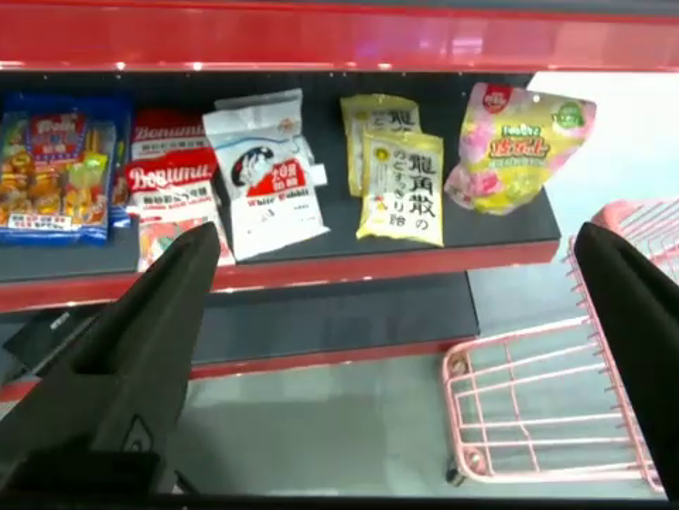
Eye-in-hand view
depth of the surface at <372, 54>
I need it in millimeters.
311 millimetres
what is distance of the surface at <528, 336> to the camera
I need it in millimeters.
1138 millimetres
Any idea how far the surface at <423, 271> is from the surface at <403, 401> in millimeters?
492 millimetres
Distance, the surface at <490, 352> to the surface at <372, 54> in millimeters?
946 millimetres
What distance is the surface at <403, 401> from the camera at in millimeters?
1082 millimetres
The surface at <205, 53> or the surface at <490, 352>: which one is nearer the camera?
the surface at <205, 53>
